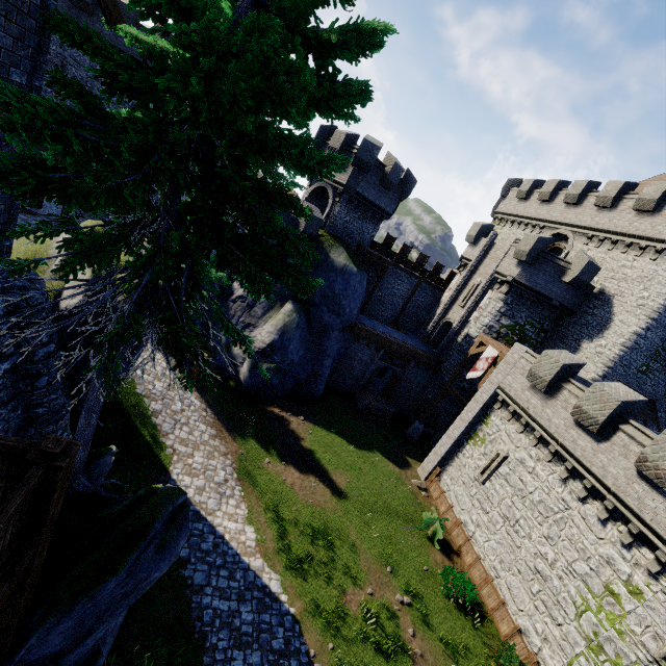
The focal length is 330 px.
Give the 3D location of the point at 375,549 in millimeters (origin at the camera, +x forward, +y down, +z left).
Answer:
(15805, 10298, -2000)

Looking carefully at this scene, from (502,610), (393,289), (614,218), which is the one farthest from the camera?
(393,289)

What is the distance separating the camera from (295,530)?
576 inches

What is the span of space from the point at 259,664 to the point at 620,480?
47.4 feet

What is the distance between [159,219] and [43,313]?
462cm

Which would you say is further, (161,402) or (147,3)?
(161,402)

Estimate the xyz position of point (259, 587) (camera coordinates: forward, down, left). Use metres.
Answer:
(11.95, 9.13, 2.63)

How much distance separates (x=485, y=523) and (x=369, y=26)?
68.8 feet

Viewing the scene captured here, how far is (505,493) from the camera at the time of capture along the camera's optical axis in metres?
17.4

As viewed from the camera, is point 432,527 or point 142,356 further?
point 432,527

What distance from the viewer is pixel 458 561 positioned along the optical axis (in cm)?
1778

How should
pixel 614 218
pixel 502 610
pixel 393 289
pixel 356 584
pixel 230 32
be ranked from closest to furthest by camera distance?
pixel 230 32 < pixel 356 584 < pixel 502 610 < pixel 614 218 < pixel 393 289

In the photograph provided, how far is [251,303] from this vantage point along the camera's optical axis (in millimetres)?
22578

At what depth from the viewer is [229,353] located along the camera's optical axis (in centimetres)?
2200

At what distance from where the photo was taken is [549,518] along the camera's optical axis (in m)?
15.2

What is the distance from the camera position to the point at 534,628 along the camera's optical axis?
14.2 metres

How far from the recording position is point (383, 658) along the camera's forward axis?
11.9 m

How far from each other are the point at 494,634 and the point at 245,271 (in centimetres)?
1970

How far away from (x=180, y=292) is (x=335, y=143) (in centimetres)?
2333

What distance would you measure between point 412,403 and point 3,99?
2940 cm

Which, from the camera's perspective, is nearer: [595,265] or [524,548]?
[524,548]

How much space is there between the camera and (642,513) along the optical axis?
1212 cm

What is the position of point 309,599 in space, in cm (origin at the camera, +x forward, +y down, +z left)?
(1241, 995, 87)
